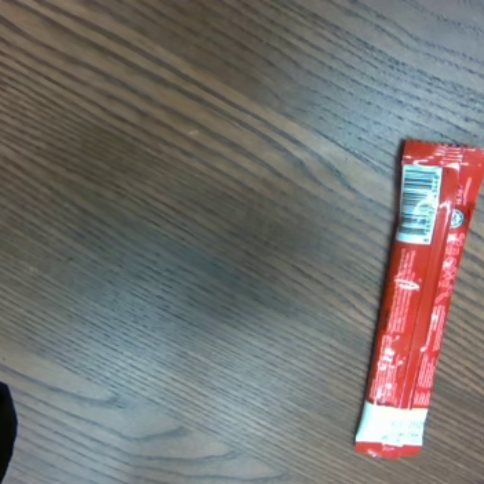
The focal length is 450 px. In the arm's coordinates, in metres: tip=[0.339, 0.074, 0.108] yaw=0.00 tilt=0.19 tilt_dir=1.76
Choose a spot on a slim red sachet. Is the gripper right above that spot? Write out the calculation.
Slim red sachet: at (443, 167)
Spot straight below the gripper: (252, 254)
Error right in the picture ≈ 0.079 m
Error up in the picture ≈ 0.042 m
Picture right, in the arm's axes = (cos(yaw), sin(yaw)) = (cos(0.00), sin(0.00)) = (1.000, 0.000)
Picture up, in the arm's axes = (-sin(yaw), cos(yaw)) = (0.000, 1.000)
Move = error right · picture right + error up · picture up = 0.079 · (1.000, 0.000) + 0.042 · (0.000, 1.000) = (0.079, 0.042) m
Goal = tip + move = (0.339, 0.074) + (0.079, 0.042) = (0.418, 0.116) m
Distance to move = √(0.079² + 0.042²) = 0.089 m
Lined up (within 0.02 m)? 0.089 ≥ 0.02, so no
